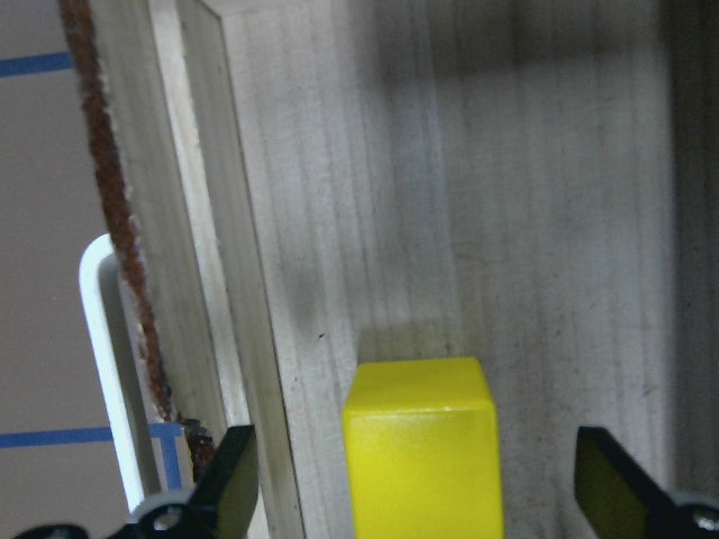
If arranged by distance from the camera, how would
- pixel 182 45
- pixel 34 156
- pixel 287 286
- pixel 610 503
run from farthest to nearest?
1. pixel 34 156
2. pixel 287 286
3. pixel 182 45
4. pixel 610 503

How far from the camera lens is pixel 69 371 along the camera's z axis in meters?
0.37

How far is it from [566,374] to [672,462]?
0.06 m

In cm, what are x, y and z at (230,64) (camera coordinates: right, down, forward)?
(-5.2, -8.2, 20.6)

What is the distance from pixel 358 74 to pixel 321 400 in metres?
0.13

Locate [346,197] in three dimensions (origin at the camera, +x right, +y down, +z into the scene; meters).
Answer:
(-0.006, -0.030, 0.207)

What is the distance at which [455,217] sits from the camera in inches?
8.07

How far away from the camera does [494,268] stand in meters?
0.21

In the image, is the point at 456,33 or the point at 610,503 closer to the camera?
the point at 610,503

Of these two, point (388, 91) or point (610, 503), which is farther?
point (388, 91)

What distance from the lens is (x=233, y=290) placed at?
0.657 feet

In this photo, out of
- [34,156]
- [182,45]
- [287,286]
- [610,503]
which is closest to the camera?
[610,503]

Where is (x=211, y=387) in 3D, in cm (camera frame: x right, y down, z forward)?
(-5.6, 4.4, 19.5)

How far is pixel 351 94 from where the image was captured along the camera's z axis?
201 mm

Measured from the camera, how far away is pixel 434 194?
0.20 metres

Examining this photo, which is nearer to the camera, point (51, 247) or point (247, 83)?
point (247, 83)

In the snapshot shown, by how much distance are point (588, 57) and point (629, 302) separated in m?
0.10

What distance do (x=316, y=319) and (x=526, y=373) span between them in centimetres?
8.9

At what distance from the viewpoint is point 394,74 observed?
19.8 cm

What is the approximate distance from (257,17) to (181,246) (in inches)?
3.71

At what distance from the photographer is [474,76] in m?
0.20

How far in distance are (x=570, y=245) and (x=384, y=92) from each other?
93 millimetres

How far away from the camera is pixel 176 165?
0.19 metres
